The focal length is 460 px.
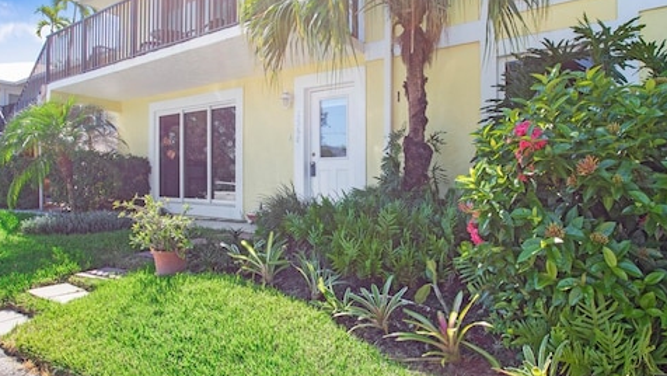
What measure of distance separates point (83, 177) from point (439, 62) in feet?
25.1

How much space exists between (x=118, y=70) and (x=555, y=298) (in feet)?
28.1

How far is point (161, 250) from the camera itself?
4.76 meters

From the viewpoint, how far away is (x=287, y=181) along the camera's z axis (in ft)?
26.4

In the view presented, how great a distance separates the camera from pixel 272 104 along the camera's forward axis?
27.2 feet

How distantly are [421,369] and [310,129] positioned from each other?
5405 mm

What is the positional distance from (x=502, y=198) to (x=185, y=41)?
6.14 m

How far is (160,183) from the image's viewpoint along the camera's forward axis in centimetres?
1064

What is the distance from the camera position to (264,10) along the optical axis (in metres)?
5.15

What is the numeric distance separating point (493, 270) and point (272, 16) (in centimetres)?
357

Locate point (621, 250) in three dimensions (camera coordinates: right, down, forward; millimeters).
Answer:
(1398, 301, 2223)

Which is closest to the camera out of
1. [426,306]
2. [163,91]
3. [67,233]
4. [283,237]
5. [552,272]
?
[552,272]

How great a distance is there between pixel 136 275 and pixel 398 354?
3024mm

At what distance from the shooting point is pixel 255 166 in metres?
8.59

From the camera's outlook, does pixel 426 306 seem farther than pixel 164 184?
No

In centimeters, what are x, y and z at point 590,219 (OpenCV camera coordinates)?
(138, 17, 245)

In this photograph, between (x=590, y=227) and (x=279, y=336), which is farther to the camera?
(x=279, y=336)

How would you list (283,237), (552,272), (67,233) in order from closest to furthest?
(552,272) → (283,237) → (67,233)

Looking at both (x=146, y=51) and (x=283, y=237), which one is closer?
(x=283, y=237)

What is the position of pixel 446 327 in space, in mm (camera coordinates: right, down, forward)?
(716, 884, 2915)

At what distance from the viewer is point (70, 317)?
3812 millimetres

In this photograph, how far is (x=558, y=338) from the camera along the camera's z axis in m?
2.36

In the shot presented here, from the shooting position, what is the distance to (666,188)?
7.53 feet
